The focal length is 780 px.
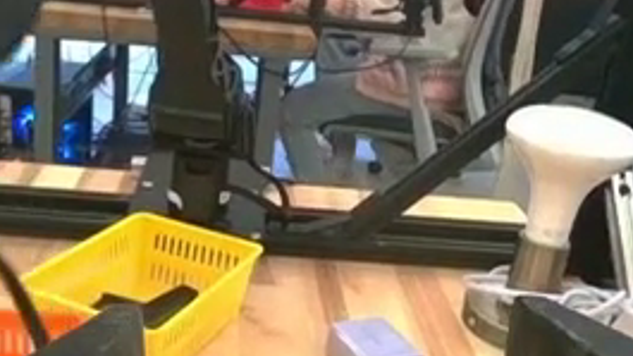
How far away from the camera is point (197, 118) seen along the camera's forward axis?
24.88 inches

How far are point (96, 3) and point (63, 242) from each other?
1406 mm

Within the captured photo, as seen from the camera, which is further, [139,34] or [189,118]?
[139,34]

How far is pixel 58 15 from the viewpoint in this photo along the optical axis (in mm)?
1875

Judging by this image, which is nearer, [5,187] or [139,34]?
[5,187]

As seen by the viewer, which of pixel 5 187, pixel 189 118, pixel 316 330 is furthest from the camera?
pixel 5 187

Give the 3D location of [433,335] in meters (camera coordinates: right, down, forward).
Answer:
(0.089, 0.122, 0.603)

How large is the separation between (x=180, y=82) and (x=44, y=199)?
215 millimetres

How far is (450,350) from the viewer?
23.09 inches

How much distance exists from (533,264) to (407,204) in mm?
146

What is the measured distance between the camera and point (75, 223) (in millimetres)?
686

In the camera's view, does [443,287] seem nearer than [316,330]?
No

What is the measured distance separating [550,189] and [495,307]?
103 mm

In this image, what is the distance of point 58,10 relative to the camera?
1.88m

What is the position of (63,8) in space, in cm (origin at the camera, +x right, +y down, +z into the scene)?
(-62.9, -42.0, 188.3)

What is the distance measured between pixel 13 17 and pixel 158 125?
394 millimetres

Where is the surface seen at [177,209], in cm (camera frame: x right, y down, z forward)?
(-12.5, 2.8, 68.7)

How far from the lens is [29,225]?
2.232ft

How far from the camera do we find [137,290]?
23.84 inches

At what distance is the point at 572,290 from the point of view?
0.62 meters

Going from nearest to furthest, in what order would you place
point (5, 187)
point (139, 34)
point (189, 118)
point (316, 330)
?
point (316, 330)
point (189, 118)
point (5, 187)
point (139, 34)

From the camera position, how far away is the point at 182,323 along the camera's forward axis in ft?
1.58

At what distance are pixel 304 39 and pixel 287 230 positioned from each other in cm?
119.8
